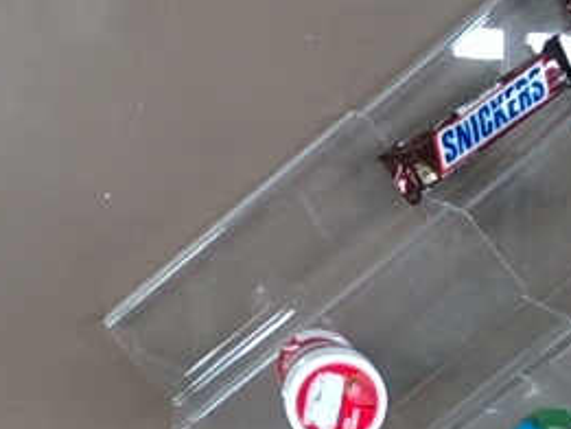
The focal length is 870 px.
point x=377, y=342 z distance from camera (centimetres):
60.6
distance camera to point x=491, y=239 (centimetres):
60.8
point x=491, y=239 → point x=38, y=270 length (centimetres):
31.2
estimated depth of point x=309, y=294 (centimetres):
60.0
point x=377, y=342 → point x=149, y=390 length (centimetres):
16.2
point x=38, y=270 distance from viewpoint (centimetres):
59.0
